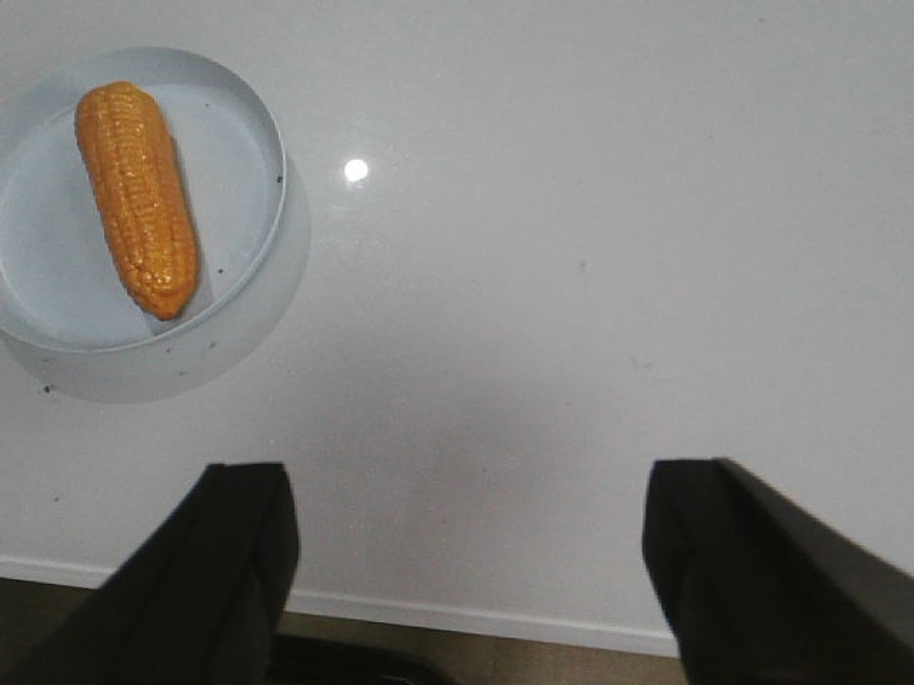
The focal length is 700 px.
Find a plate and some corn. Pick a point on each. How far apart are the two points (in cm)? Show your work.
Plate: pixel (64, 303), depth ≈ 38.2 cm
Corn: pixel (122, 132), depth ≈ 36.5 cm
Gap in the image plane ≈ 9.6 cm
Depth gap = 38.2 - 36.5 = 1.7 cm
Total distance = √(gap in the image plane² + depth gap²) = √(9.6² + 1.7²) = 9.7 cm
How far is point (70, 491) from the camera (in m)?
0.351
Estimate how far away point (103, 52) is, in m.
0.413
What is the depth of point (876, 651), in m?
0.068
